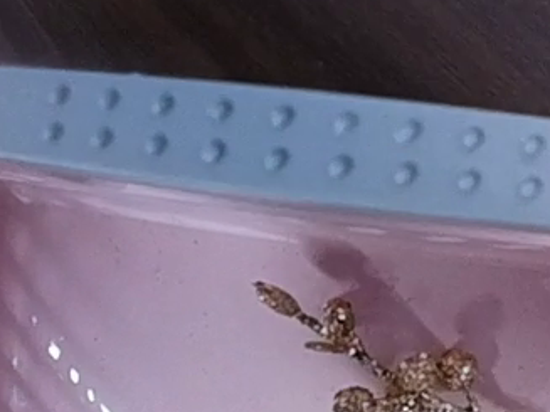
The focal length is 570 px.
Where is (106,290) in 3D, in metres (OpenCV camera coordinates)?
(-0.044, 0.022, 0.145)

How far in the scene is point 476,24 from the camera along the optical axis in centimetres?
13.4

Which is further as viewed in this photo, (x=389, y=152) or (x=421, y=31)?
(x=421, y=31)

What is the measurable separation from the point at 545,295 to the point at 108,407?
11.6cm

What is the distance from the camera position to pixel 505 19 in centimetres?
13.3

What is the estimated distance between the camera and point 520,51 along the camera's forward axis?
0.435 feet

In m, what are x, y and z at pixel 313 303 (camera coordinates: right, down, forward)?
(0.009, 0.024, 0.136)

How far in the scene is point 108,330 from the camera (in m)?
0.144

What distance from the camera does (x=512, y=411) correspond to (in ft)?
0.422

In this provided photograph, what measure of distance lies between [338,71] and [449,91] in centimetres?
2.8

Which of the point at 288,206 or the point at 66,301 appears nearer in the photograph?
the point at 288,206

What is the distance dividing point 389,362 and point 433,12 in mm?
88

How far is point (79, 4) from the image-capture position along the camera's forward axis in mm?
150

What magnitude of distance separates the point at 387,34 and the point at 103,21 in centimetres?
7.8

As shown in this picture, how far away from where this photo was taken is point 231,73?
0.143 m

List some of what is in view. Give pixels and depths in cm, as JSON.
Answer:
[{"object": "grey-blue handle", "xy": [317, 153], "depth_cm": 5.6}, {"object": "gold beaded sprig", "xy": [394, 375], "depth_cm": 13.3}]

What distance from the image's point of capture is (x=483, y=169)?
0.054 metres
